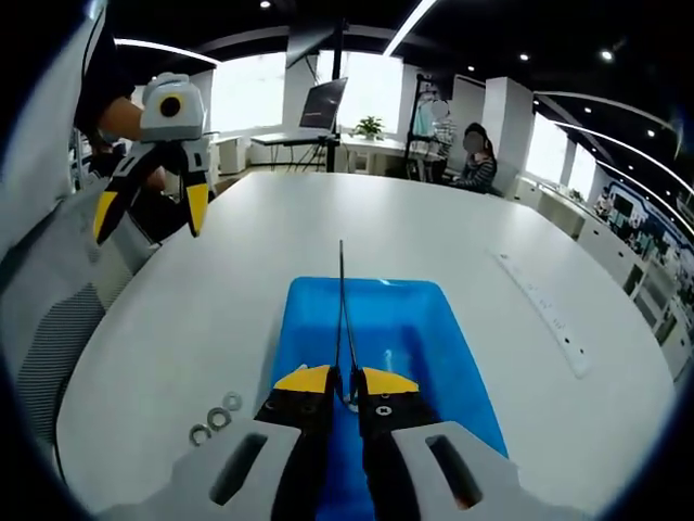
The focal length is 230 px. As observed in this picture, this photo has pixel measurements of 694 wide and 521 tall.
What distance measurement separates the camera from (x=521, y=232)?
0.47 metres

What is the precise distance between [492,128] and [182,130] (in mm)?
4553

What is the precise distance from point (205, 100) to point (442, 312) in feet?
18.00

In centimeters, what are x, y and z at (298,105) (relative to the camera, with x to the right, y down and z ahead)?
(-93.1, -301.4, 351.7)

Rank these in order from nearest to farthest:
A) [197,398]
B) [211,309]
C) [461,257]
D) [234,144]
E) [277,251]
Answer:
[197,398] < [211,309] < [277,251] < [461,257] < [234,144]

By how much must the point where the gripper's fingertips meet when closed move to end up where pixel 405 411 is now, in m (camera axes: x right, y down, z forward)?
(0.016, -0.010, -0.058)

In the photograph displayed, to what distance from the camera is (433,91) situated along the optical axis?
1.37 meters

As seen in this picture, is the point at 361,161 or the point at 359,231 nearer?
the point at 359,231

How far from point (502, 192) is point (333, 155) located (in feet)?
5.86

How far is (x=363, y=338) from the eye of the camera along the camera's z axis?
19.2cm

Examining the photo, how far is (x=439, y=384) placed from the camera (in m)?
0.14

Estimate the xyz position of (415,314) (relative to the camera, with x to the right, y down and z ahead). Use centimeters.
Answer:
(6.0, 4.4, 19.4)

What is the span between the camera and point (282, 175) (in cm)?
66.4

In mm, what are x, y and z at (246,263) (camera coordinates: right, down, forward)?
(-128, -2, 272)

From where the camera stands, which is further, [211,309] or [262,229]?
[262,229]

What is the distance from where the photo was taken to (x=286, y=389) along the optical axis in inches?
3.18

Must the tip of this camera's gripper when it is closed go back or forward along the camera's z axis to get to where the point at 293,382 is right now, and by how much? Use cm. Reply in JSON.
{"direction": "back", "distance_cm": 3.8}

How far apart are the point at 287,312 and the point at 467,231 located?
406 mm

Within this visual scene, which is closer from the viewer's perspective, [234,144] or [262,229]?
[262,229]

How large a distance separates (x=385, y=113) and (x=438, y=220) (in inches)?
165.02

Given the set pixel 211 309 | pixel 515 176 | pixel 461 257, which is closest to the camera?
pixel 211 309

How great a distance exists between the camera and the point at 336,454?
4.28 inches

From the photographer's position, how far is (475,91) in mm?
3069

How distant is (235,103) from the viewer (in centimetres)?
334.3

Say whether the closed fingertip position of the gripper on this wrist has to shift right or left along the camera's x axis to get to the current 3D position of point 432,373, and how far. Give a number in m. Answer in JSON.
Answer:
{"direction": "right", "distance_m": 0.063}

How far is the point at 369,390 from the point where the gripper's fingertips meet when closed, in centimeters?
4.3

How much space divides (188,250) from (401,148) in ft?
7.27
